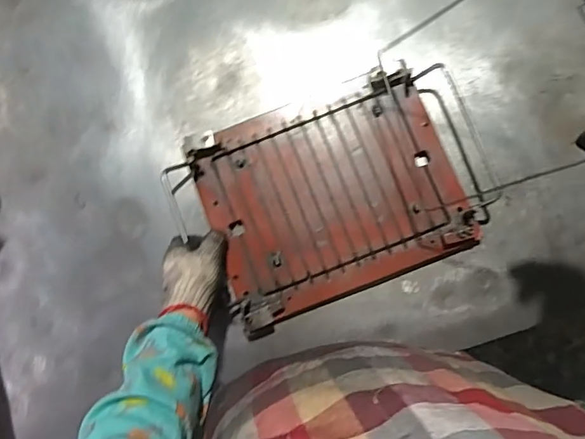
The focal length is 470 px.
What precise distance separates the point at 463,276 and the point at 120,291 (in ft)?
1.418

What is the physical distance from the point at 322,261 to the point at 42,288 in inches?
14.27

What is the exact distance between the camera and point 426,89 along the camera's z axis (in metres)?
0.598

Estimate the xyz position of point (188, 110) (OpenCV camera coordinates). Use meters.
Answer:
(-0.138, -0.145, 0.627)

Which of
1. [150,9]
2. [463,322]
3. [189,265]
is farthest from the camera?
[150,9]

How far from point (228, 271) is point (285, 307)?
0.271 ft

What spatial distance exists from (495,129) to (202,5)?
42.2 cm

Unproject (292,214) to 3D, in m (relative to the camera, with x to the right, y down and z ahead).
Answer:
(0.000, -0.007, 0.581)

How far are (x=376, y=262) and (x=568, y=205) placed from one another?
249mm

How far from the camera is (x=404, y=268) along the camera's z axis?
22.41 inches

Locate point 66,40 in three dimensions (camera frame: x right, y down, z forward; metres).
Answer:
(-0.311, -0.246, 0.649)

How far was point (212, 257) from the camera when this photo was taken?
51.5 centimetres

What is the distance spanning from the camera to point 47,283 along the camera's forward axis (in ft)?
1.995

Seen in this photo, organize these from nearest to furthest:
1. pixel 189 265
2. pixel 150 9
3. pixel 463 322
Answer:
pixel 189 265, pixel 463 322, pixel 150 9

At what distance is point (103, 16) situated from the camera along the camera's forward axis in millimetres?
653

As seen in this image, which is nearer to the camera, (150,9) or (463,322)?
(463,322)

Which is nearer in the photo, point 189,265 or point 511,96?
point 189,265

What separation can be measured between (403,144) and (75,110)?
1.427 feet

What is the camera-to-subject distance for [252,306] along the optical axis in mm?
571

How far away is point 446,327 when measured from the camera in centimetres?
57.5

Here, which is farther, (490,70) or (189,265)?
(490,70)

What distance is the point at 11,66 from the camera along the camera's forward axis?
64.4 cm

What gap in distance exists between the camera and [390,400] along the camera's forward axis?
27.3 centimetres
